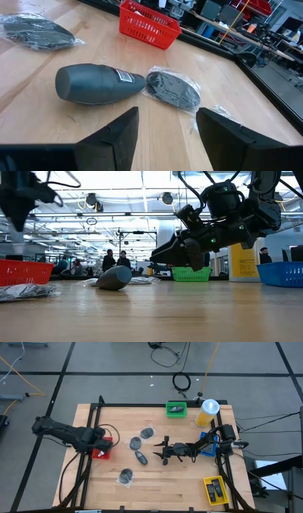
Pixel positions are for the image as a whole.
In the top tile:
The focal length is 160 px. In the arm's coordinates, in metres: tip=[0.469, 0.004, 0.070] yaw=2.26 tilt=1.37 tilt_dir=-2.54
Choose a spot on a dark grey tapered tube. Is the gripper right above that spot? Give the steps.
Dark grey tapered tube: pixel (95, 85)
Spot straight below the gripper: (134, 169)
Gap right in the image ≈ -0.062 m
Gap up in the image ≈ 0.054 m
Image right, in the arm's axes = (cos(yaw), sin(yaw)) = (cos(2.26), sin(2.26)) = (-0.636, 0.772)
Image up, in the arm's axes = (-sin(yaw), cos(yaw)) = (-0.772, -0.636)
Move = gap right · image right + gap up · image up = -0.062 · (-0.636, 0.772) + 0.054 · (-0.772, -0.636) = (-0.002, -0.082) m
Target = tip + move = (0.469, 0.004) + (-0.002, -0.082) = (0.467, -0.078) m
Length of the move = √((-0.002)² + (-0.082)²) = 0.082 m
Lined up (within 0.02 m)? 0.082 ≥ 0.02, so no
